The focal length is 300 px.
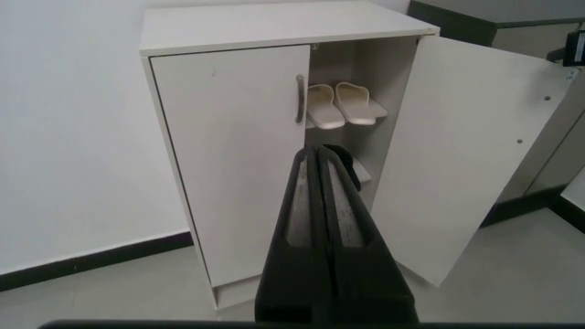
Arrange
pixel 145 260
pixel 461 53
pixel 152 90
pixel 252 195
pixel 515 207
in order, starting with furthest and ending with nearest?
pixel 515 207 > pixel 145 260 > pixel 252 195 > pixel 461 53 > pixel 152 90

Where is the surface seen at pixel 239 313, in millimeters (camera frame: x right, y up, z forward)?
(-146, -400, 837)

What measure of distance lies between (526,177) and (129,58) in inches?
47.74

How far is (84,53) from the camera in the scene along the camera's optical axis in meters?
0.585

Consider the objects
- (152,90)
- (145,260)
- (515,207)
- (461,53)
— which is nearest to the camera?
(152,90)

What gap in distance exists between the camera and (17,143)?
2.112 feet

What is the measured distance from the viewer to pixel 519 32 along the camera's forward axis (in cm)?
57.0

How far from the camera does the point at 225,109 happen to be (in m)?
0.456

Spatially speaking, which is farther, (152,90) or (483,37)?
(483,37)

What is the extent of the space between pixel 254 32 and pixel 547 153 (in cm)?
102.9

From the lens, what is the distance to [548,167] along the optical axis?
40.93 inches

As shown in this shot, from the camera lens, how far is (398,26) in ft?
1.602

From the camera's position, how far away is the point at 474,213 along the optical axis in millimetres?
604

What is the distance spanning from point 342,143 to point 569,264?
889 mm

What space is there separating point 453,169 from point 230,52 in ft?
1.530

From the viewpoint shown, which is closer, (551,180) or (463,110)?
(463,110)

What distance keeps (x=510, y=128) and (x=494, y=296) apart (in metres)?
0.698

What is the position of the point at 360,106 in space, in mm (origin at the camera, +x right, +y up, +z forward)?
(149, 135, 648)

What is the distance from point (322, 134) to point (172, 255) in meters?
0.609

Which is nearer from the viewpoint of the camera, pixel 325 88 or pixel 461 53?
pixel 461 53

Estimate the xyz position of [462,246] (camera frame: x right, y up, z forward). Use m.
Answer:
(0.374, -0.169, 0.658)

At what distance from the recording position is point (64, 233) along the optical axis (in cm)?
82.0

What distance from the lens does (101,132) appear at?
0.683 metres
